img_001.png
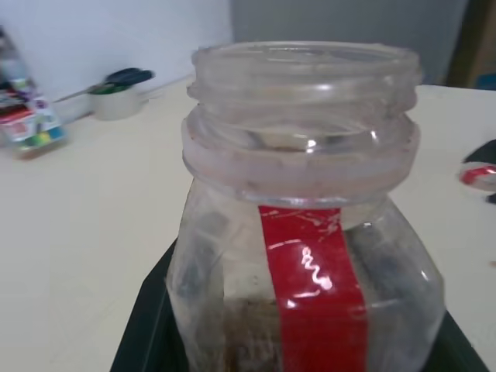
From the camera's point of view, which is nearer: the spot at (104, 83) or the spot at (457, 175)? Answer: the spot at (457, 175)
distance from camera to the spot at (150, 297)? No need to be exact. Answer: 3 inches
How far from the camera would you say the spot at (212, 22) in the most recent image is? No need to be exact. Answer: 32 inches
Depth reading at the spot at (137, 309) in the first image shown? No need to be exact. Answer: 3 inches
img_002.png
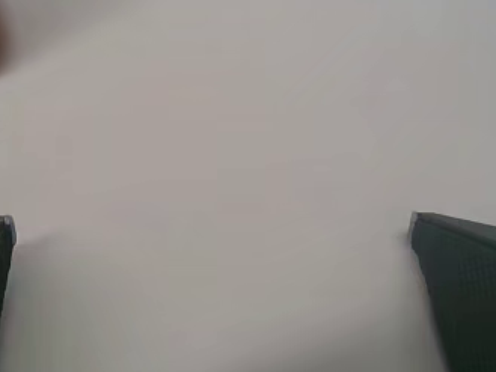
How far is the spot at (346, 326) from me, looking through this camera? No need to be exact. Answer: 4 inches
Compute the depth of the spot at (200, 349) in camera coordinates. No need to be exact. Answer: 4 inches
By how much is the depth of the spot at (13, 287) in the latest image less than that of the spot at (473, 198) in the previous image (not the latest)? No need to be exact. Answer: 7 inches
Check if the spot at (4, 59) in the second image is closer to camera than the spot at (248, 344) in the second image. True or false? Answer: false
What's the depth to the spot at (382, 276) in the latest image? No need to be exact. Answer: 4 inches
